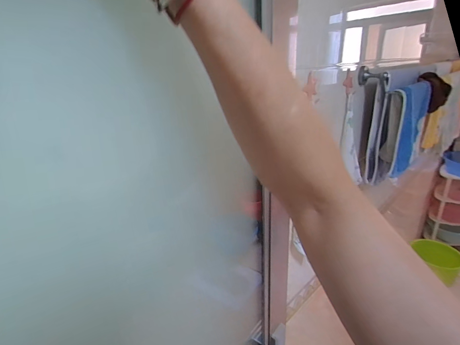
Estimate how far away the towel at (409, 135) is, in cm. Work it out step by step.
Opposite edges: (409, 85), (403, 173)
Actual size ≈ 25.3 cm
Apparent size = √((409 - 403)² + (173 - 85)²) = 88 px
Focal length ≈ 280 px
Depth = focal length · actual size / apparent size = 280 · 25.3 / 88 = 80.5 cm
